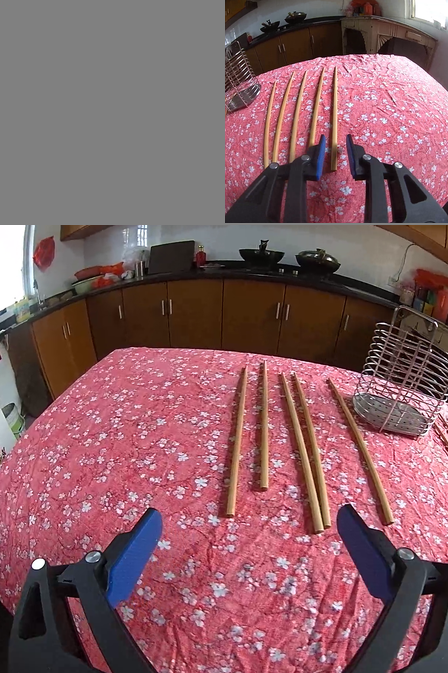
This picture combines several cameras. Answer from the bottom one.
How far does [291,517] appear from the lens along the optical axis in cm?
17.2

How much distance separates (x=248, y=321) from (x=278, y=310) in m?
0.20

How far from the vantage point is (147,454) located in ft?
0.73

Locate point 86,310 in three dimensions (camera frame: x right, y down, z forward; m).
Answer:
(-1.135, -1.075, 1.281)

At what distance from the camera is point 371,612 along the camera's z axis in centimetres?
10.6

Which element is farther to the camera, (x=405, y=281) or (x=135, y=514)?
(x=405, y=281)

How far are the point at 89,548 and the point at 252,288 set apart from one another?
138.8 centimetres

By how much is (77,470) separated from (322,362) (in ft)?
4.85

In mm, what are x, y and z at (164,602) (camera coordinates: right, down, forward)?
(-44, 105, 125)

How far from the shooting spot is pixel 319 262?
3.147 ft

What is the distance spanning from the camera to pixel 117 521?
0.554 feet

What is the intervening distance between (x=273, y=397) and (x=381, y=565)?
260mm

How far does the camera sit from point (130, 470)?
0.21m

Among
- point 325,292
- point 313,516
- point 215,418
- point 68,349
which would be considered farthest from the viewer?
point 68,349

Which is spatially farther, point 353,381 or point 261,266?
point 261,266

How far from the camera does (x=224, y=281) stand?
41.71 inches

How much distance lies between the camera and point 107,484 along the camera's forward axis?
0.20m

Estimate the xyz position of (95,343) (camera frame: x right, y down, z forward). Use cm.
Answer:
(-111.3, -86.3, 152.0)

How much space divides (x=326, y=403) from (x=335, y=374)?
11.2 centimetres

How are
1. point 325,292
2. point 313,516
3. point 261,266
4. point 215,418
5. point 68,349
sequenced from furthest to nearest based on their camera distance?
point 68,349
point 261,266
point 325,292
point 215,418
point 313,516

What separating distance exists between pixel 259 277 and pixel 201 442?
126.0cm

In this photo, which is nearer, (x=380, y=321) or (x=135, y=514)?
(x=135, y=514)

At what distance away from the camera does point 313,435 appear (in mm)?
231
